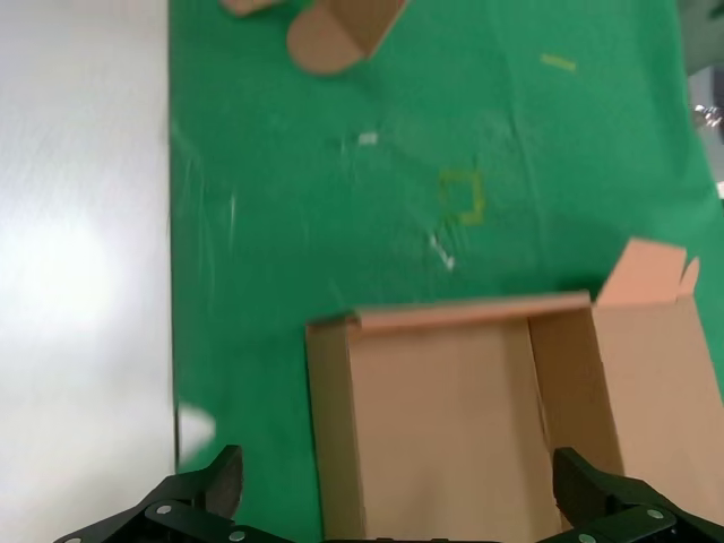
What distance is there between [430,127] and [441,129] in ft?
0.03

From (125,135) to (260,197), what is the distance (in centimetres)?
7.2

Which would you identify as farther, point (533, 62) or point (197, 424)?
point (533, 62)

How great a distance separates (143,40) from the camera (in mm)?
232

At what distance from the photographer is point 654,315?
0.35m

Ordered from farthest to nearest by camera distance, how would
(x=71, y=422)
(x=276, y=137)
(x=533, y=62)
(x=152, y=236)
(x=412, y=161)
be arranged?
(x=533, y=62) > (x=412, y=161) > (x=276, y=137) > (x=152, y=236) > (x=71, y=422)

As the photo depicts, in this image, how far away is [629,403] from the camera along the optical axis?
295 millimetres

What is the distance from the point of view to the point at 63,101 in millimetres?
208

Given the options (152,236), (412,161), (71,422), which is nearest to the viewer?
(71,422)

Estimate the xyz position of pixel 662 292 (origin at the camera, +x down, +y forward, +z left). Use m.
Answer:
(0.015, 0.361, -0.245)

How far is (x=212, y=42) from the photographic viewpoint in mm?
250

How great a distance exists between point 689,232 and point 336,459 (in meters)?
0.46

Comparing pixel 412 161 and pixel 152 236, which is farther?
pixel 412 161

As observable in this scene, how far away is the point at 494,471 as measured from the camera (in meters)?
0.29

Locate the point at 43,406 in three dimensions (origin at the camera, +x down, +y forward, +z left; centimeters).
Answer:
(5.5, 18.2, 13.4)

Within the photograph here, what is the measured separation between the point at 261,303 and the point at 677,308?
363mm

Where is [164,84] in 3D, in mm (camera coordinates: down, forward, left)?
(-101, 232, 106)

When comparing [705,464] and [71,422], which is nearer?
[71,422]

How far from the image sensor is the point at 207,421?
211 mm

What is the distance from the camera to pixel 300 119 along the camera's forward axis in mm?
268

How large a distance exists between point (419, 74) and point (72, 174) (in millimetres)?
235

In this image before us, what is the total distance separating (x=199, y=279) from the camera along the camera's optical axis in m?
0.22

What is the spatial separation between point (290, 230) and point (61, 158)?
113mm
